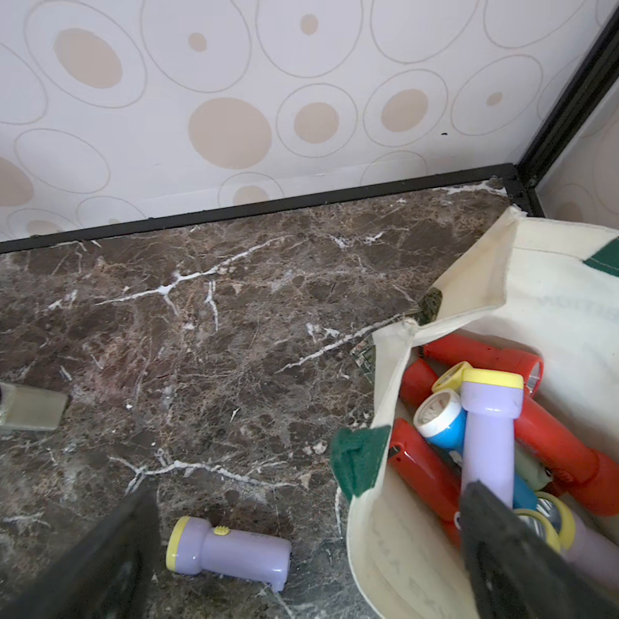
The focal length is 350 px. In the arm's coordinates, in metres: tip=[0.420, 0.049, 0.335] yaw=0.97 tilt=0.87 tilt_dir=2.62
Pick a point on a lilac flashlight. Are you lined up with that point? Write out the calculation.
Lilac flashlight: at (215, 549)
Going straight down, the gripper lands at: (336, 476)
Error right in the image: about -0.122 m
Error up in the image: about -0.063 m
Image right, in the arm's axes = (cos(yaw), sin(yaw)) = (cos(0.97), sin(0.97)) = (0.565, 0.825)
Image up, in the arm's axes = (-sin(yaw), cos(yaw)) = (-0.825, 0.565)
Move = error right * image right + error up * image up = -0.122 * (0.565, 0.825) + (-0.063) * (-0.825, 0.565) = (-0.017, -0.136) m
New position = tip + move = (0.420, 0.049) + (-0.017, -0.136) = (0.403, -0.087) m
Distance to move = sqrt((-0.017)^2 + (-0.136)^2) = 0.137 m
Lined up (within 0.02 m)? 0.137 >= 0.02, so no
